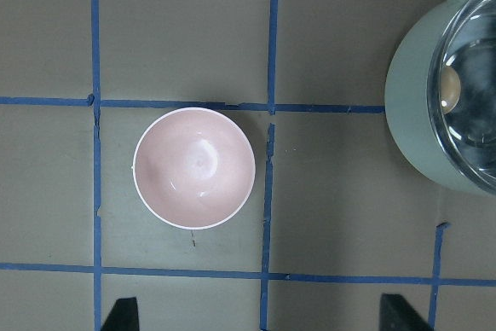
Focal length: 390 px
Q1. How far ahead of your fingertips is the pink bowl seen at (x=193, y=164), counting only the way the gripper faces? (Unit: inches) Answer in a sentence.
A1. The remaining forward travel before the fingers are even with the pink bowl seen at (x=193, y=164) is 15.0 inches.

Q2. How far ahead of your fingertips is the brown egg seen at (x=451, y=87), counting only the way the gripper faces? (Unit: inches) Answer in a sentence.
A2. The remaining forward travel before the fingers are even with the brown egg seen at (x=451, y=87) is 12.8 inches.

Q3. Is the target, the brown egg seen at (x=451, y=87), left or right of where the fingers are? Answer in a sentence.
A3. To reach the brown egg seen at (x=451, y=87), the hand has to go right.

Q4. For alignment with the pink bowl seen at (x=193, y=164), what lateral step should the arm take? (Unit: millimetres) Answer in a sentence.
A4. I need to move sideways to line up with the pink bowl seen at (x=193, y=164), and the move is 56 millimetres to the left.

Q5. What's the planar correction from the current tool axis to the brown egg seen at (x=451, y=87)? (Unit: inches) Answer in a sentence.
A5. To line the gripper up with the brown egg seen at (x=451, y=87) in its own frame, it should move 10.2 inches to the right and 4.6 inches up.

